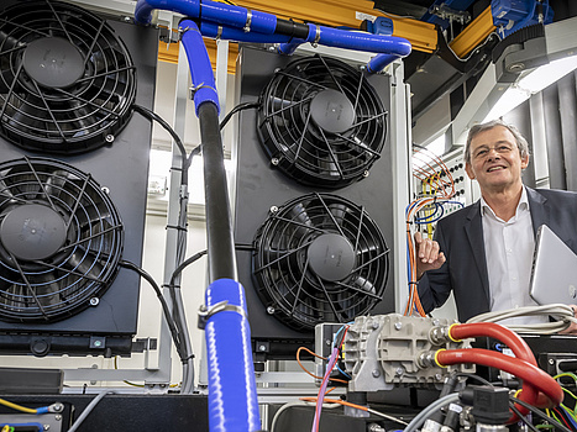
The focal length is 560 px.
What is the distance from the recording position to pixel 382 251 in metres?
1.46

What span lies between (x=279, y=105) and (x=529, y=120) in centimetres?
254

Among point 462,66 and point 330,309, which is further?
point 462,66

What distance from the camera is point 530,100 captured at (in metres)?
3.47

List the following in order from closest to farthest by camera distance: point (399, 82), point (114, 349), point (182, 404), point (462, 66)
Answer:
point (182, 404), point (114, 349), point (399, 82), point (462, 66)

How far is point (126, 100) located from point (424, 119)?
301 centimetres

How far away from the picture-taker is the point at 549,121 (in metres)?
3.22

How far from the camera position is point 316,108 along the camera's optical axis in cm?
144

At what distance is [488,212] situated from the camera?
77.2 inches

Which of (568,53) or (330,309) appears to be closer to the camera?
(330,309)

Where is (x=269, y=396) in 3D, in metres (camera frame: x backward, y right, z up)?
(-1.31, -0.04, -0.42)

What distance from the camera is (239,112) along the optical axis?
1484 millimetres

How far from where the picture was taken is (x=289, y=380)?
56.5 inches

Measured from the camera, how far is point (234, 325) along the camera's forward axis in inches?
22.9

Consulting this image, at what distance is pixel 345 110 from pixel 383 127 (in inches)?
6.0

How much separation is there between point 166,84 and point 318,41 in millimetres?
2699

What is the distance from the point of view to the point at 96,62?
1367 mm

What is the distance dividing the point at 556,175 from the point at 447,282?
5.21 feet

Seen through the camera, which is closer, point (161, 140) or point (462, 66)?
point (462, 66)

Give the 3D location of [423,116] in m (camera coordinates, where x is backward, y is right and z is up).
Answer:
(-3.97, 0.96, 0.71)

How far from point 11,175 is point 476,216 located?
4.66 feet

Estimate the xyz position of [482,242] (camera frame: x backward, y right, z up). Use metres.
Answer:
(-1.85, 0.65, -0.09)

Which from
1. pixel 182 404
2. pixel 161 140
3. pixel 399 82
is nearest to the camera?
pixel 182 404
